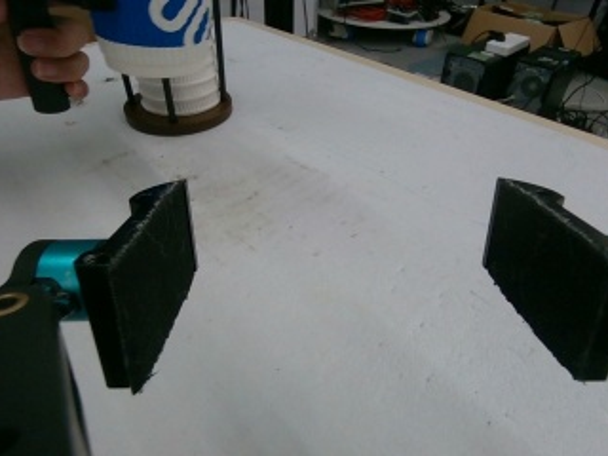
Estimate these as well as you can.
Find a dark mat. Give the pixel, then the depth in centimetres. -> This photo doesn't show any dark mat.
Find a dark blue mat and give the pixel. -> I can't spot any dark blue mat.
